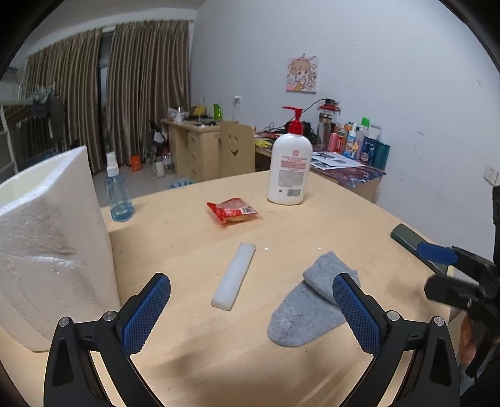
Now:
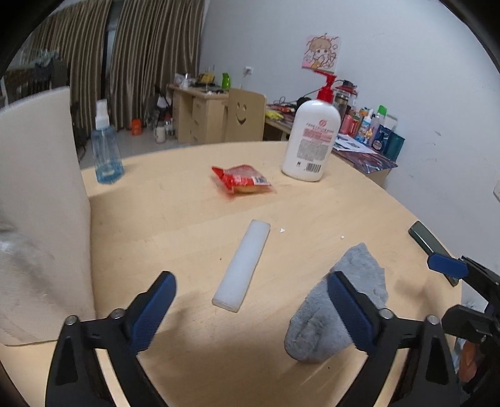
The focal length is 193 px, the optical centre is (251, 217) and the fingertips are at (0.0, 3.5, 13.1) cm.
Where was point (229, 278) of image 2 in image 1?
[223, 286]
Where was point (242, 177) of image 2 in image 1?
[231, 209]
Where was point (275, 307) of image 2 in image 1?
[259, 305]
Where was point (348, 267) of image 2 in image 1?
[318, 271]
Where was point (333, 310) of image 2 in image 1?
[306, 305]
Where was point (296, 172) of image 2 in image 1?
[279, 198]
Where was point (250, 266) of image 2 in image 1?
[239, 277]
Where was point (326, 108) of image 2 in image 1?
[297, 140]
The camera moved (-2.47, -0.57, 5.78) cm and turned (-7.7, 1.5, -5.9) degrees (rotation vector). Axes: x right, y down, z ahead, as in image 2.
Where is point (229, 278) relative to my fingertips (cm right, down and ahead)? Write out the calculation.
Same point in image 1: (223, 286)
Lens distortion: too large to triangulate
Depth by eye ≈ 15.5 cm
Right of the camera = (x - centre x) · depth / focal length = (229 - 251) · 15.5 / 193 = -1.8 cm
Down from the camera = (y - centre y) · depth / focal length = (278 - 217) · 15.5 / 193 = 4.9 cm
From the fingertips = (right, down, depth) - fingertips = (-1.8, 4.9, 15.5) - (0.0, 3.5, 13.1) = (-1.8, 1.4, 2.4) cm
Between the fingers? no
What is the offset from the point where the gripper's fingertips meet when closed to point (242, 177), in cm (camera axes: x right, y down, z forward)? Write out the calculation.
Same point in image 1: (231, 209)
Lens distortion: small
Without the rotation = (231, 209) rotated by (7.7, -1.5, 5.9) degrees = (228, 180)
Disparity in x = 228 - 242 = -14 px
Pixels from centre = 228 - 251 = -23 px
Depth = (focal length · move right - pixels from centre · move ahead) / disparity = (193 · (-2.47) - (-23) · 5.78) / (-14) = (-476.71 - (-132.94)) / (-14) = -343.77 / (-14) = 24.6 cm
Right of the camera = (x - centre x) · depth / focal length = (242 - 251) · 24.6 / 193 = -1.1 cm
Down from the camera = (y - centre y) · depth / focal length = (177 - 217) · 24.6 / 193 = -5.1 cm
From the fingertips = (right, down, depth) - fingertips = (-1.1, -5.1, 24.6) - (0.0, 3.5, 13.1) = (-1.1, -8.6, 11.5) cm
Between the fingers? no
